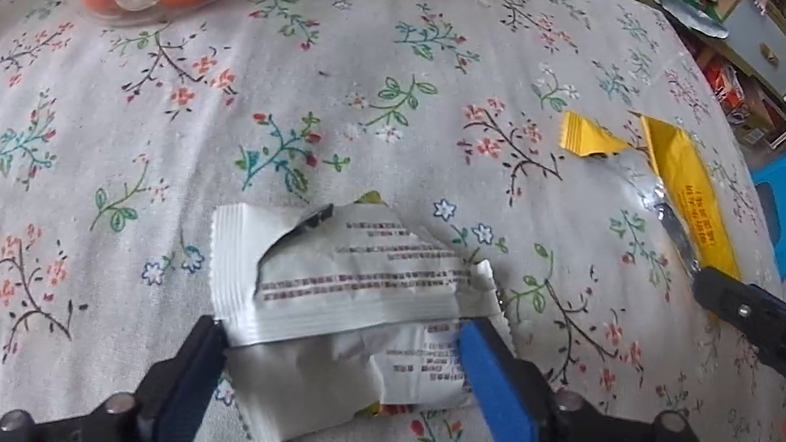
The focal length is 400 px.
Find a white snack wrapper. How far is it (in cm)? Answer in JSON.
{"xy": [341, 310], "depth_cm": 10.8}
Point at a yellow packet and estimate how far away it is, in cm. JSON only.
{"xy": [677, 164], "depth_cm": 16.3}
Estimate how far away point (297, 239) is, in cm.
11.6
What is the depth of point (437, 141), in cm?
16.3
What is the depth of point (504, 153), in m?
0.165
